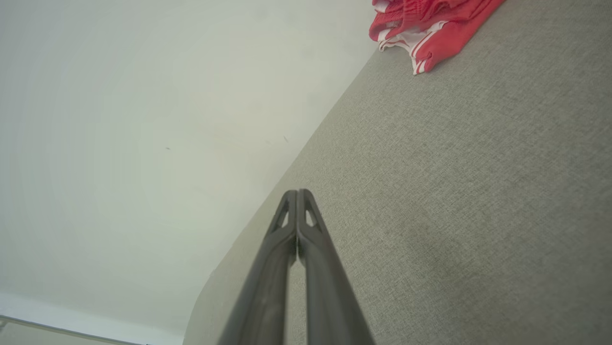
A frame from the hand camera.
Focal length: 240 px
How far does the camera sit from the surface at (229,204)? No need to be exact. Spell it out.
Seventy centimetres
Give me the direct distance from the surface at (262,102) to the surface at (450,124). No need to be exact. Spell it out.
Forty-six centimetres
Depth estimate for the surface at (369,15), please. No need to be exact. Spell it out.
Fifty centimetres
